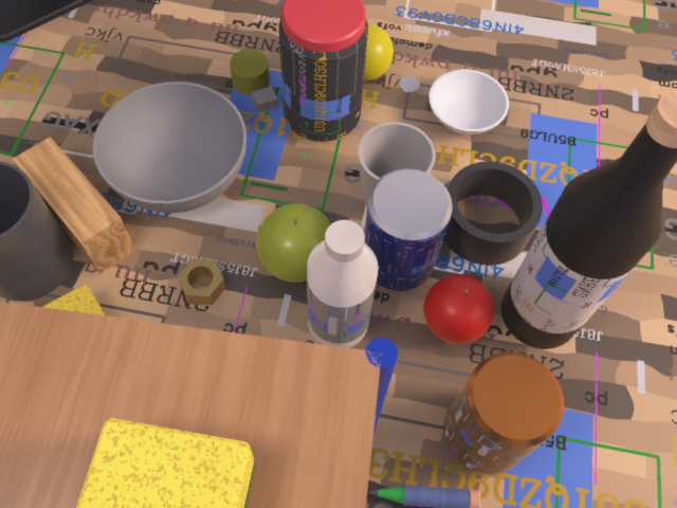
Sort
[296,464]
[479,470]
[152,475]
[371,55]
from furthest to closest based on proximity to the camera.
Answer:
[371,55], [479,470], [296,464], [152,475]

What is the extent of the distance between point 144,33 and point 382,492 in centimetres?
59.9

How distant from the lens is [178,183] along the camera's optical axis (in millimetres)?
733

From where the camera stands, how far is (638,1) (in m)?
0.892

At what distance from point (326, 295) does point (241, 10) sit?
0.469 metres

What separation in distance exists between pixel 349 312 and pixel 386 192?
0.112m

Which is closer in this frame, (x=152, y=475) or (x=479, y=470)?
(x=152, y=475)

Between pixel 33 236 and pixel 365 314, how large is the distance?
11.72 inches

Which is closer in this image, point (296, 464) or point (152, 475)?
point (152, 475)

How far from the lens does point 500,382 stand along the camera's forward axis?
52.9cm

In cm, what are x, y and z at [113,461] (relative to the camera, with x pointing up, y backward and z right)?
(-9.1, -30.3, -9.8)

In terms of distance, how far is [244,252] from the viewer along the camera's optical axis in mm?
701

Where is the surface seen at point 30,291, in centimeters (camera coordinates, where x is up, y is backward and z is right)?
(-3.5, -65.5, -29.1)

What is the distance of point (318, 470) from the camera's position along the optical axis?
1.107ft

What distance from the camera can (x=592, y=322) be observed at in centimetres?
67.6

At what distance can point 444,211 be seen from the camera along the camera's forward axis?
601 millimetres

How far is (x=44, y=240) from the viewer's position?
62.4cm

